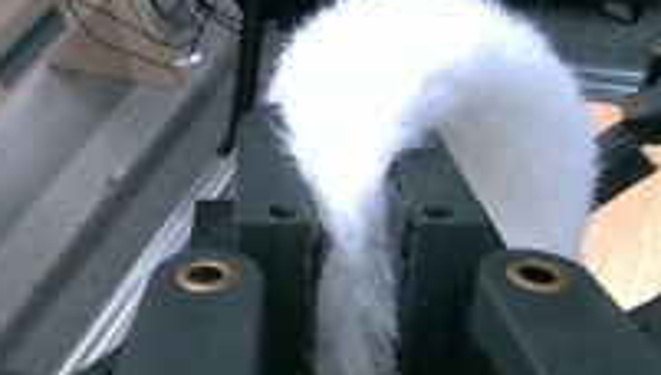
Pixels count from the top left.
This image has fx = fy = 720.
**Question:** Say the depth of the spot at x=363, y=212.
**Answer:** 9.1 centimeters

**Question:** Along the viewing direction, how far away is the spot at x=54, y=330?
**Answer:** 143.3 centimeters

**Question:** The spot at x=616, y=261 nearer to the lens than the spot at x=113, y=199? (Y/N)
**Answer:** Y

**Question:** Which lies at the greater depth: the spot at x=422, y=258 or the spot at x=83, y=238?
**Answer:** The spot at x=83, y=238

**Question:** Depth to the spot at x=652, y=54, please.
**Answer:** 23.7 centimeters

